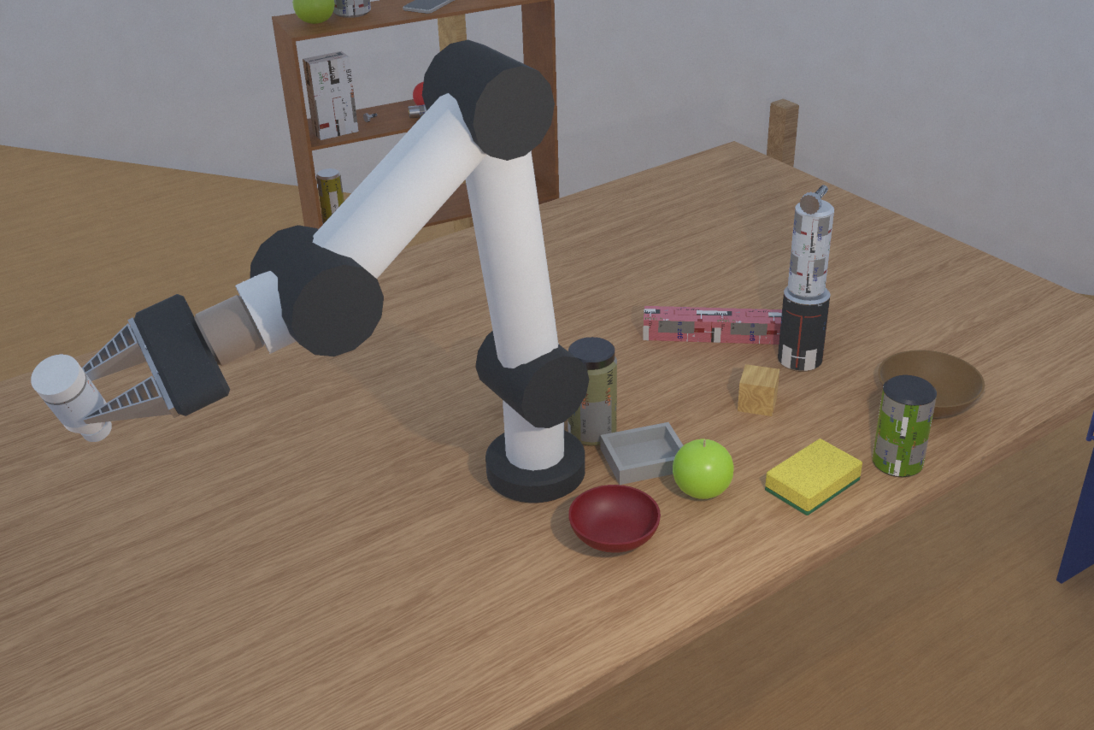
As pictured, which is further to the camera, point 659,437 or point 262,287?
point 659,437

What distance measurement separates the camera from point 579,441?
156.9 centimetres

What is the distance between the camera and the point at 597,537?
145.1 cm

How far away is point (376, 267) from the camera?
3.941ft

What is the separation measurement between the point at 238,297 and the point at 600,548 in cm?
52.2

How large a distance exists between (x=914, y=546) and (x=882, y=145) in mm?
1443

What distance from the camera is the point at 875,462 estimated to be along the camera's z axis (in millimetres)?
1550

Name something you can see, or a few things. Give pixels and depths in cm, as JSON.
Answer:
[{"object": "sponge", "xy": [813, 476], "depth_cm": 149.7}, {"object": "can", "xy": [802, 331], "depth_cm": 170.8}]

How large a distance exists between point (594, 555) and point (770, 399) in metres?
0.379

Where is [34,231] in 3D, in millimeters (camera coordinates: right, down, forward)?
(-1853, -484, 4264)

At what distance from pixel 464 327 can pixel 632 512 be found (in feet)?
1.737

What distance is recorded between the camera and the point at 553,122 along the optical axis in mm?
2667

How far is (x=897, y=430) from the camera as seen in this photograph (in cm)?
149.7

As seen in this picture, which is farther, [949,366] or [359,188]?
[949,366]

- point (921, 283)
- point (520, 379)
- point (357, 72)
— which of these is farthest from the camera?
point (357, 72)

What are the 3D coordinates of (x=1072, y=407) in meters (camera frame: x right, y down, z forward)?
(0.739, 0.060, 1.660)

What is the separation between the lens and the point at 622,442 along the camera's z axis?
1.602m

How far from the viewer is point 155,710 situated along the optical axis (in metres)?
1.248
